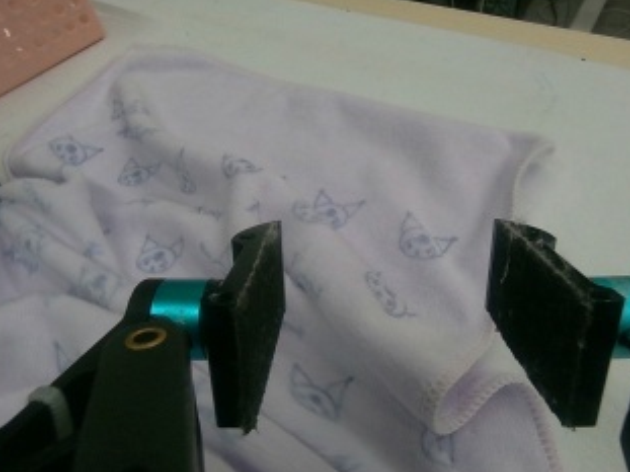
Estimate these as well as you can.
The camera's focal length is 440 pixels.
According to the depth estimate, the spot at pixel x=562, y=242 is 0.198 m from the camera.
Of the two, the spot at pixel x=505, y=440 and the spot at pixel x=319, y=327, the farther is the spot at pixel x=319, y=327.
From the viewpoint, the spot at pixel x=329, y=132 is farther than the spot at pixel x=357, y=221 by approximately 0.052 m.
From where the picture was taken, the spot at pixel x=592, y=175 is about 0.221 m away.
